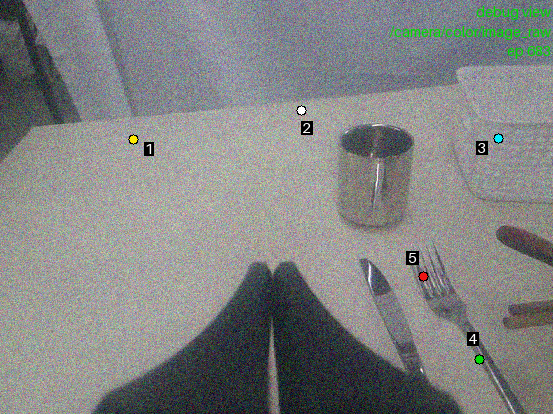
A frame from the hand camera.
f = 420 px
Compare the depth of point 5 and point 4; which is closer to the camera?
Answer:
point 4
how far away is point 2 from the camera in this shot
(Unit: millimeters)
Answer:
668
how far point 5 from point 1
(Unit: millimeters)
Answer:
459
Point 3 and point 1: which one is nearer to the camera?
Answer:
point 3
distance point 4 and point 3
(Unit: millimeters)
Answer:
202
